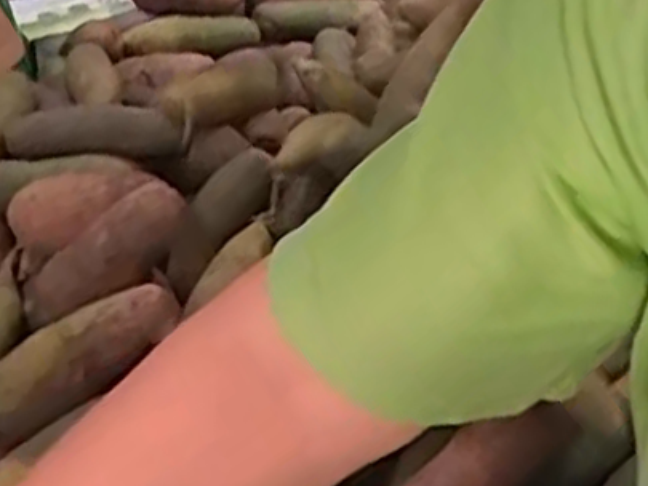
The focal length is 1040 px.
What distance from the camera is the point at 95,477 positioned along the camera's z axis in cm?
35.9

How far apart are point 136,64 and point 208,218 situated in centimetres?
45.6

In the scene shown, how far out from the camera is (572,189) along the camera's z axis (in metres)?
0.289

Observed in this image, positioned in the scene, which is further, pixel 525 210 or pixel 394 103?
pixel 394 103

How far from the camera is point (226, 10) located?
4.929 feet

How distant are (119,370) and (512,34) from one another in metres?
0.612

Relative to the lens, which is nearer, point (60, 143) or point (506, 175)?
point (506, 175)

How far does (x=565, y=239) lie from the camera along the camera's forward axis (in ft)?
0.978

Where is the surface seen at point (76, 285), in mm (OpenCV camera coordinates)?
(-212, 36, 880)

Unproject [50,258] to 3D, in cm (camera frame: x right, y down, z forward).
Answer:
(-24.1, 1.3, 90.8)

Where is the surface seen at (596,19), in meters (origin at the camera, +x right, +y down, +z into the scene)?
(0.068, -0.056, 0.265)

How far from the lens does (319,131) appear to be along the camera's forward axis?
94.0 centimetres

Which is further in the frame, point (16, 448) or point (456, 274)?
point (16, 448)

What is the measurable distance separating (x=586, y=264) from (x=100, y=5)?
121.5 cm

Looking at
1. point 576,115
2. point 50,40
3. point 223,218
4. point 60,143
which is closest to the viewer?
point 576,115

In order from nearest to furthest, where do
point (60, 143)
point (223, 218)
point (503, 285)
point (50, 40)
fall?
point (503, 285) < point (223, 218) < point (60, 143) < point (50, 40)

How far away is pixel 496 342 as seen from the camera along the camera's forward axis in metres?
0.336

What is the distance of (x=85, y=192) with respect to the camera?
93.1 centimetres

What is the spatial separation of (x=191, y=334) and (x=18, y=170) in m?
0.703

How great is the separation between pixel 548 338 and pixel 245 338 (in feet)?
0.339

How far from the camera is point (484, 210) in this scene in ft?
0.983

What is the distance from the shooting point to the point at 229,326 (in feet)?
1.217

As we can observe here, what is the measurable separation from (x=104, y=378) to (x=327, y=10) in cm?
86.3
